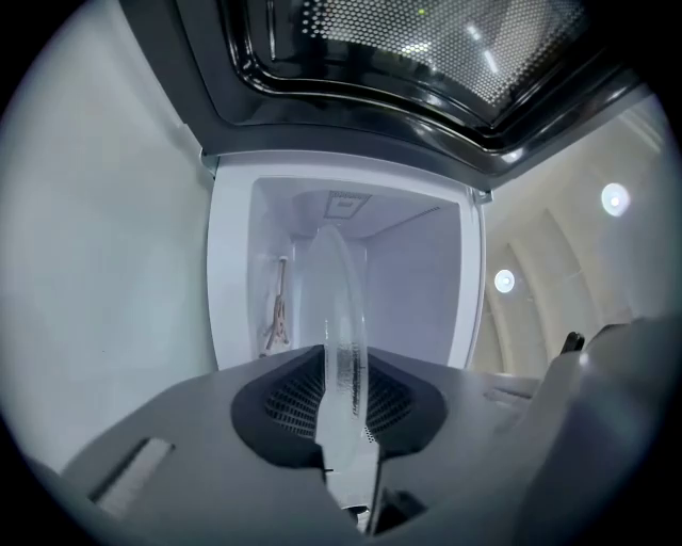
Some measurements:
Along the depth axis, pixel (444, 254) lies beyond pixel (268, 175) by 0.05 metres.
Measured from the camera, pixel (474, 190) is 0.12 metres away.
The distance between the lens and pixel (418, 189) is 0.11 metres.
Pixel (368, 177) appears at a camera distance of 0.11 metres.
From the lens, pixel (363, 154) is about 0.09 metres away.
The estimated depth of pixel (272, 164) from the camera is 0.10 metres.
Pixel (272, 164) lies at a distance from pixel (368, 177) of about 0.07 metres.
